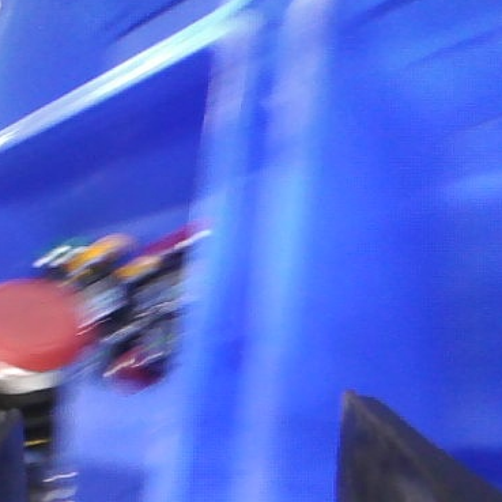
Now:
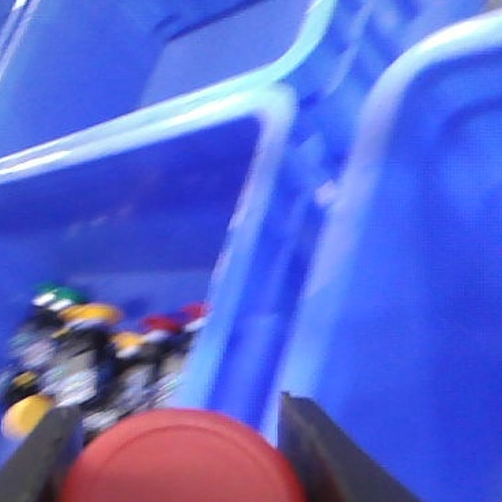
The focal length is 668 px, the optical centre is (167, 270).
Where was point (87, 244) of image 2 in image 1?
[94, 193]
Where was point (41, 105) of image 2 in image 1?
[33, 86]
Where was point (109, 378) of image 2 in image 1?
[125, 296]
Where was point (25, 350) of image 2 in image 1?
hidden
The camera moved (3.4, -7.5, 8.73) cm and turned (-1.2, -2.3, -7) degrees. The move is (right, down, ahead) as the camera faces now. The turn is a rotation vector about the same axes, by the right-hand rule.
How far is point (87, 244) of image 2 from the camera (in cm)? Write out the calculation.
Match in image 1: (94, 193)
Lens distortion: small
Without the rotation = (94, 193) rotated by (1.2, 2.3, 7) degrees = (132, 172)
Shift in y = 172 - 244 = -72 px
Pixels from centre = 172 - 270 = -98 px
Depth = (focal length * move down - pixels from centre * move ahead) / shift = (668 * (-7.5) - (-98) * 8.73) / (-72) = (-5010 - (-855.54)) / (-72) = -4154.46 / (-72) = 57.7 cm
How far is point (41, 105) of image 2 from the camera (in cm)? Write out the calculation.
Match in image 1: (33, 86)
Lens distortion: small
Without the rotation = (33, 86) rotated by (1.2, 2.3, 7) degrees = (84, 59)
Shift in y = 59 - 105 = -46 px
Pixels from centre = 59 - 270 = -211 px
Depth = (focal length * move down - pixels from centre * move ahead) / shift = (668 * (-7.5) - (-211) * 8.73) / (-46) = (-5010 - (-1842.03)) / (-46) = -3167.97 / (-46) = 68.9 cm
